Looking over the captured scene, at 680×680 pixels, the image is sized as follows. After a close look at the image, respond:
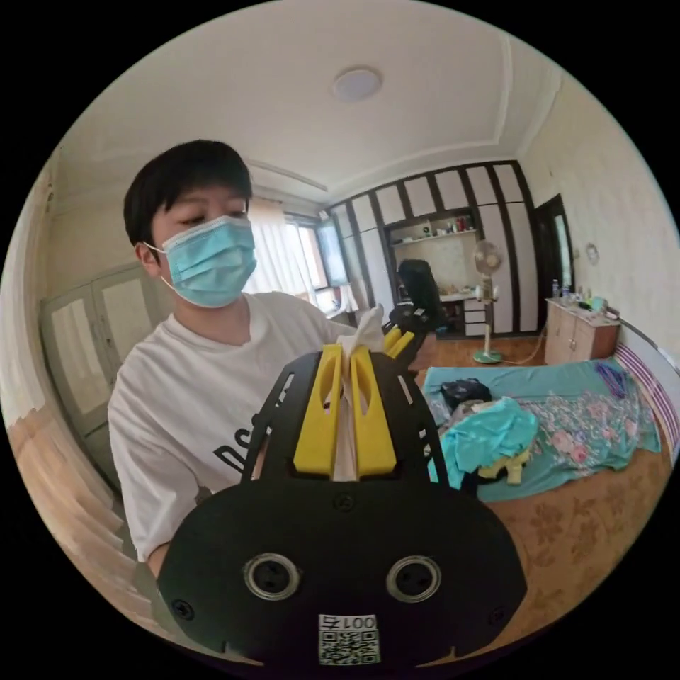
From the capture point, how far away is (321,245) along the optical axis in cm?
452.3

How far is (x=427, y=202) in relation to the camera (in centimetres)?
313.1

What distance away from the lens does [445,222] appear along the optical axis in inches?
129.37

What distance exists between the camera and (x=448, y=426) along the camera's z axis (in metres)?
1.072

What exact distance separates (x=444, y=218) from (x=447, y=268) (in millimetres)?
1050

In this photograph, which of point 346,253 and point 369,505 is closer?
point 369,505

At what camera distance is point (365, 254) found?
4.231 meters

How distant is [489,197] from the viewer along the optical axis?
8.112ft

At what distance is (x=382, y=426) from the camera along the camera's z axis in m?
0.071

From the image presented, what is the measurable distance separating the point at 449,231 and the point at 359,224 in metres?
1.966

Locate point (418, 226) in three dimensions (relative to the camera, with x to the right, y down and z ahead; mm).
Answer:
(1622, -2554, 3607)

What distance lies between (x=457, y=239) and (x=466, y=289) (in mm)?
1037

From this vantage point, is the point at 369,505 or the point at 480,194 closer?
the point at 369,505

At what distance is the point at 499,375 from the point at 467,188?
142.61 inches

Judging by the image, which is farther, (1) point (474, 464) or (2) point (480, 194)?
(2) point (480, 194)

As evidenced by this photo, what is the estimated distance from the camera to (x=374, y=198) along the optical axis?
359.3cm

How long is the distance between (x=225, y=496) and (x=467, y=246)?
4.576 m

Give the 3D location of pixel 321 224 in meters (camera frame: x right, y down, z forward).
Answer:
(-0.512, -2.966, 4.322)

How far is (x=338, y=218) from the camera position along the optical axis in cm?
414.7

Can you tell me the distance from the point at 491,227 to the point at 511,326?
1980mm

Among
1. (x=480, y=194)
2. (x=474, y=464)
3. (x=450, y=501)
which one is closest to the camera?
(x=450, y=501)

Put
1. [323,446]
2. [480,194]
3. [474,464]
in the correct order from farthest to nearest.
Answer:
[480,194], [474,464], [323,446]

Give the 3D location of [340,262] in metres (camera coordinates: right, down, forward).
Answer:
(-0.043, -2.003, 4.499)
